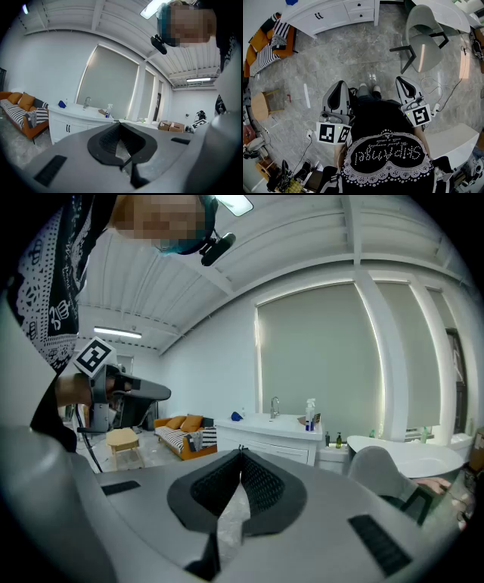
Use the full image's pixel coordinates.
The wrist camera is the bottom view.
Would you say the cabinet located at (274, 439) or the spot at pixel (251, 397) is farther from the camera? The spot at pixel (251, 397)
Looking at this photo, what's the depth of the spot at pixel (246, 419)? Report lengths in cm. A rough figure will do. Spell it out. One hundred thirty-eight centimetres
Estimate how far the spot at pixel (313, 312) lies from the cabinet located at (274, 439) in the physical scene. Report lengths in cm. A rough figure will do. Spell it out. One hundred sixty-six centimetres
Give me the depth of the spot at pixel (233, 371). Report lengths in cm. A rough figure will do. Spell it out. One hundred seventy-four centimetres
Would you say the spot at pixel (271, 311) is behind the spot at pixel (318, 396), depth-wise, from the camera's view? Yes
